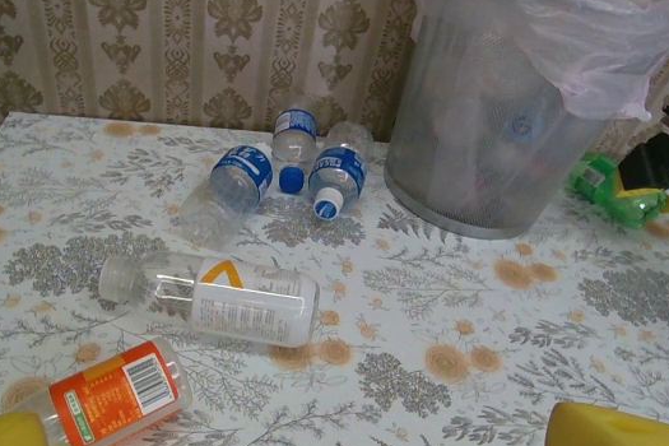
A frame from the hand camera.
length (the white-labelled bottle near [235, 300]) ... 18.3 centimetres
camera-to-green bottle near [594, 179] distance ... 68.3 centimetres
the white-labelled bottle near [235, 300] distance from viewpoint ... 41.1 centimetres
the white-labelled bottle near [235, 300] breadth ... 6.3 centimetres
